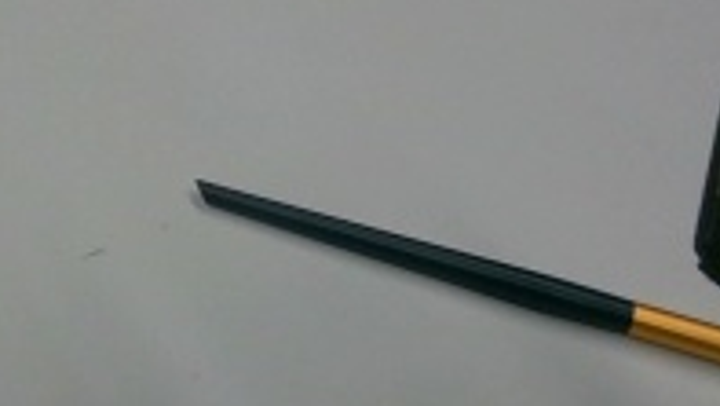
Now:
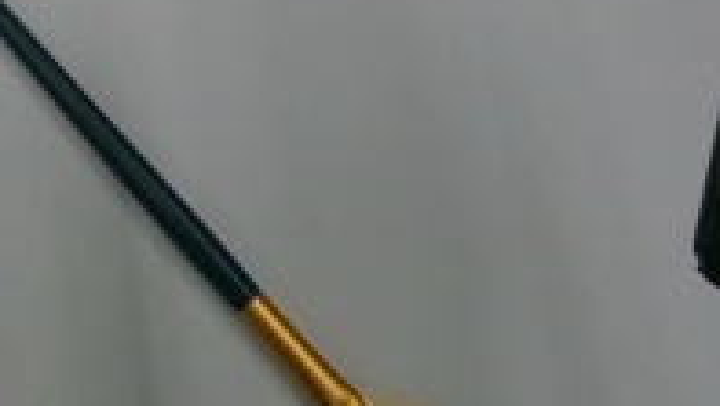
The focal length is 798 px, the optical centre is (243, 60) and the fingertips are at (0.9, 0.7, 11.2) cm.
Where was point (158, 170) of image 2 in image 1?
[476, 253]
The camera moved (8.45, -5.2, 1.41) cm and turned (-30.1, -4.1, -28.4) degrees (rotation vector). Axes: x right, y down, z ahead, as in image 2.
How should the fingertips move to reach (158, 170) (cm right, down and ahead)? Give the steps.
Same point in image 1: (476, 253)
Lens distortion: small
Without the rotation = (476, 253) rotated by (30.1, 4.1, 28.4) degrees = (515, -55)
Parallax in x = 515 - 158 = 357 px
Pixels from centre = 515 - 243 = 272 px
Depth = (focal length * move right - pixels from centre * move ahead) / parallax = (798 * 8.45 - 272 * 1.41) / 357 = (6743.1 - 383.52) / 357 = 6359.58 / 357 = 17.8 cm
Right of the camera = (x - centre x) * depth / focal length = (158 - 243) * 17.8 / 798 = -1.9 cm
Down from the camera = (y - centre y) * depth / focal length = (170 - 60) * 17.8 / 798 = 2.5 cm
From the fingertips = (right, down, depth) - fingertips = (-1.9, 2.5, 17.8) - (0.9, 0.7, 11.2) = (-2.8, 1.8, 6.6) cm
If I closed now, would that point be between the fingertips? no
